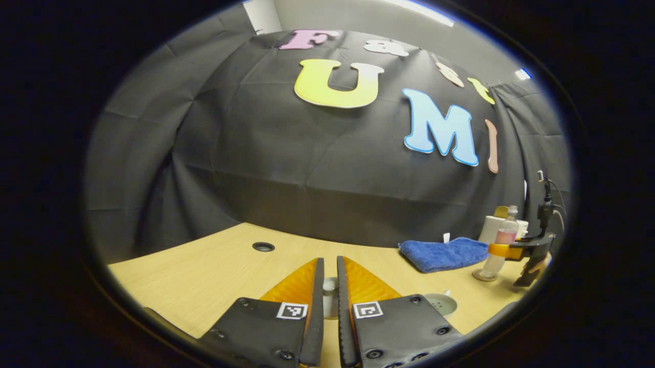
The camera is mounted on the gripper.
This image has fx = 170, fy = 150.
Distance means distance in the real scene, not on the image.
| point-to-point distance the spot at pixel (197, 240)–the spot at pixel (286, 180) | 34 cm |
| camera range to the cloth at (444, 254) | 36 cm |
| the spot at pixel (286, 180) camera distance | 50 cm |
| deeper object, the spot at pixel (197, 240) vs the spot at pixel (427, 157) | The spot at pixel (427, 157) |
